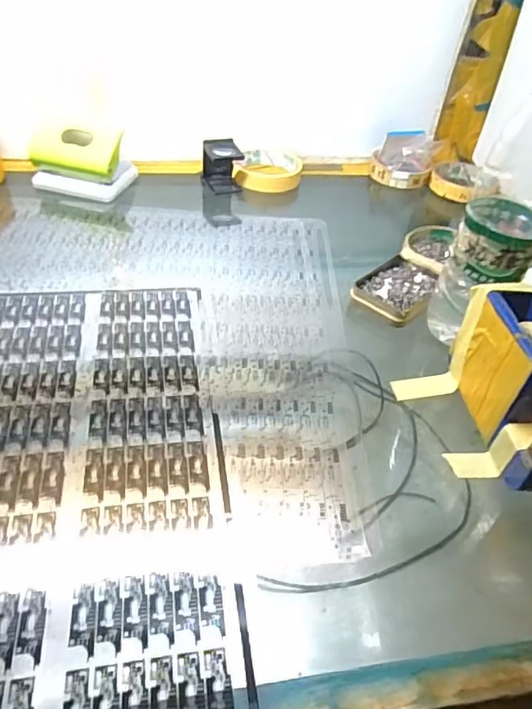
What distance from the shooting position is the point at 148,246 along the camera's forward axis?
53.7 cm

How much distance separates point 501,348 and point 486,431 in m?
0.062

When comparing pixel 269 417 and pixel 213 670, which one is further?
pixel 269 417

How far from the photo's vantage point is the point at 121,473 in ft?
1.087

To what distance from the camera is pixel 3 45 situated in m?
0.675

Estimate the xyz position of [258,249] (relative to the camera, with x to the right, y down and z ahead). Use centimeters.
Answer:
(-0.8, -11.0, 55.0)

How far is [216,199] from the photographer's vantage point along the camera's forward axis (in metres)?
0.698

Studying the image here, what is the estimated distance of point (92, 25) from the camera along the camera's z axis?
0.708 m

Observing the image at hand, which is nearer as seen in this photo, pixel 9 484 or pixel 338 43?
pixel 9 484

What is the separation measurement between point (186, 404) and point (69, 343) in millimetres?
115

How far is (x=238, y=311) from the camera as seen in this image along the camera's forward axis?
467mm

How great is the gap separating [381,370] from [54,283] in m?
0.358

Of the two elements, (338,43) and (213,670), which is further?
(338,43)

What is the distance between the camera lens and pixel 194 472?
0.337 meters

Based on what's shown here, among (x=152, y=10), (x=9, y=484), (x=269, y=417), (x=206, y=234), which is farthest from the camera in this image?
(x=152, y=10)

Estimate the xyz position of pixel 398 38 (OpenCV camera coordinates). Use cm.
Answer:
(17.7, -42.2, 70.1)

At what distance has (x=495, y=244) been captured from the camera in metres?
0.383

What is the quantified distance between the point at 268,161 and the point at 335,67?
0.570 feet

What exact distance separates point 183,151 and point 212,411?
531mm

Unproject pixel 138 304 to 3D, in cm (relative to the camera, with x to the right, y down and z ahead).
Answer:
(-11.2, -4.4, 46.2)

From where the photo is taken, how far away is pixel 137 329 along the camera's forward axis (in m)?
0.437

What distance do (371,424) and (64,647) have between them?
41.9 cm

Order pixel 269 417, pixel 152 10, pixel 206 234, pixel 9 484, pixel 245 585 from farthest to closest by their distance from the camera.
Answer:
pixel 152 10, pixel 206 234, pixel 269 417, pixel 9 484, pixel 245 585
